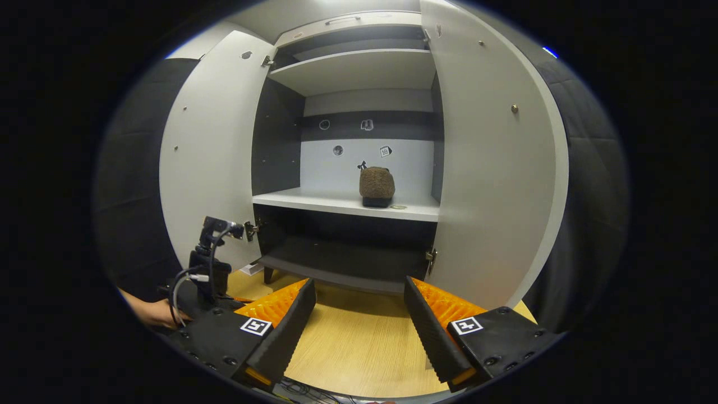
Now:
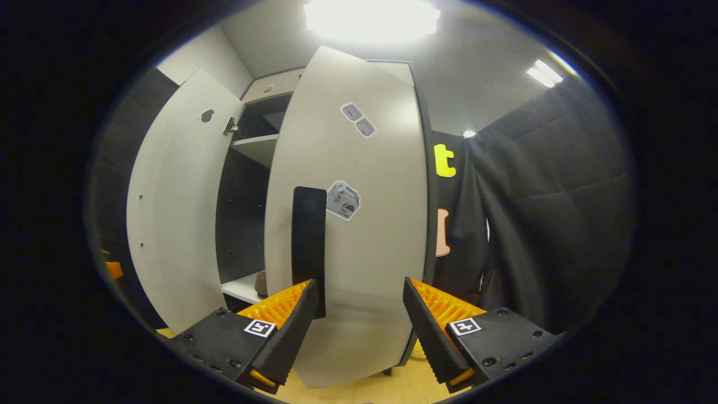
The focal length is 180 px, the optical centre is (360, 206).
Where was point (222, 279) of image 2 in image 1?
[254, 192]
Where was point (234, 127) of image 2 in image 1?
[270, 61]
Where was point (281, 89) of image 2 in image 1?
[310, 33]
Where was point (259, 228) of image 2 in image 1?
[296, 147]
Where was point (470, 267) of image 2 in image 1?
hidden
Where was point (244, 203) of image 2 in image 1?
[281, 122]
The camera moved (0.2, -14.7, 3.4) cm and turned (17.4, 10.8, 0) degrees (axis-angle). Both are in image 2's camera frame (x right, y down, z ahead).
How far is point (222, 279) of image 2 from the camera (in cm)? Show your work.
Same point in image 1: (254, 192)
Lens distortion: too large to triangulate
Depth ≈ 33.5 cm
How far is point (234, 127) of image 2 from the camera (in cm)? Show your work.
Same point in image 1: (270, 61)
Lens distortion: too large to triangulate
Depth ≈ 36.0 cm
